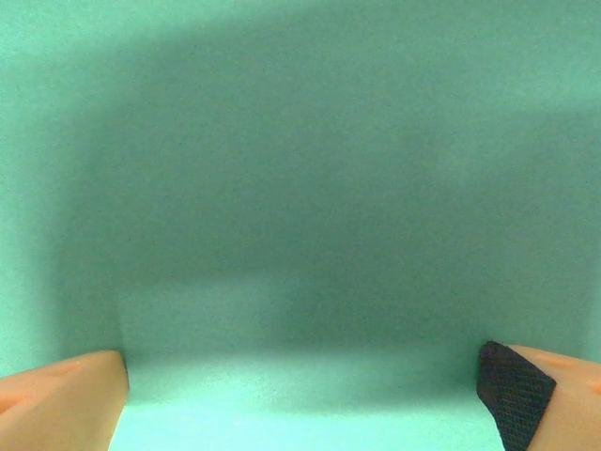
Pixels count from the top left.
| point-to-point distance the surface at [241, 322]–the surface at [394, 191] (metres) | 0.049 |
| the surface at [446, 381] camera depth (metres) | 0.094 |
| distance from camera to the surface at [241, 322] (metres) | 0.091 |
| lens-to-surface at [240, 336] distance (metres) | 0.092 |
